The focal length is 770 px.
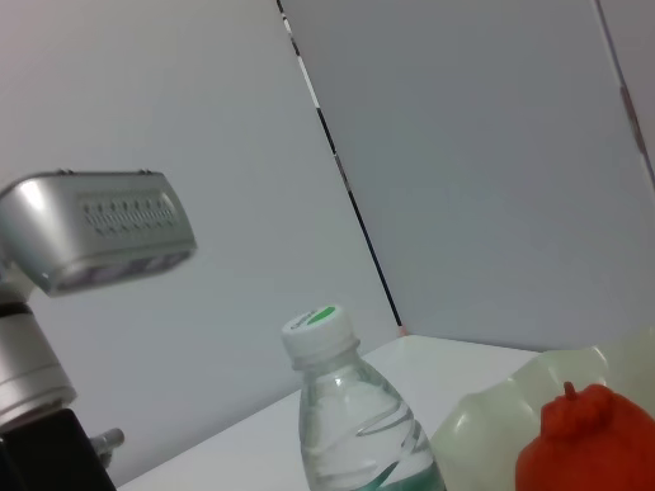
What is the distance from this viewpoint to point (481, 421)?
0.51 metres

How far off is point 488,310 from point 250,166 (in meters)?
0.30

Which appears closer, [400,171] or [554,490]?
[554,490]

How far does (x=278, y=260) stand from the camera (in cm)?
86.5

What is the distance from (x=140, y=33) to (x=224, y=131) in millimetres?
131

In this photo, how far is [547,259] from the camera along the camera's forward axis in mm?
659

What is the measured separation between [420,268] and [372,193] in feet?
0.33

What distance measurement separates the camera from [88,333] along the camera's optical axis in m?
0.79

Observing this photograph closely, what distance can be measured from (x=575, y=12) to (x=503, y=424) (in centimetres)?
28.6

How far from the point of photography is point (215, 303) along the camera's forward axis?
2.753 feet

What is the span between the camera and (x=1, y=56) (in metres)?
0.76

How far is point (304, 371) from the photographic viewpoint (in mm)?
349

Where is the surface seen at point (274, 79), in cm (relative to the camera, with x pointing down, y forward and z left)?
(-18.6, 85.9, 5.9)

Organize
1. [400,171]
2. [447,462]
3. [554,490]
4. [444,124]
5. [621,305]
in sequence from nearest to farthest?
[554,490] → [447,462] → [621,305] → [444,124] → [400,171]

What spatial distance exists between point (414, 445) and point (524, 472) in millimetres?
112

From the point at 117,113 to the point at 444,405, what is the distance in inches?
17.33

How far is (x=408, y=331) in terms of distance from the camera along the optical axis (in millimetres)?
914

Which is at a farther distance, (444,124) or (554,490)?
(444,124)

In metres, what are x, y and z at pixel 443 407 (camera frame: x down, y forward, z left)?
(0.141, 0.668, -0.101)

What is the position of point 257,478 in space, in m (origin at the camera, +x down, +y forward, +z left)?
(0.203, 0.668, 0.061)

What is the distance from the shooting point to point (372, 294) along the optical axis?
2.978 ft

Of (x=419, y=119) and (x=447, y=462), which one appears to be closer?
(x=447, y=462)

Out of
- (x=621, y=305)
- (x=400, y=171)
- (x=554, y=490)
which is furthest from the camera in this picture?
(x=400, y=171)
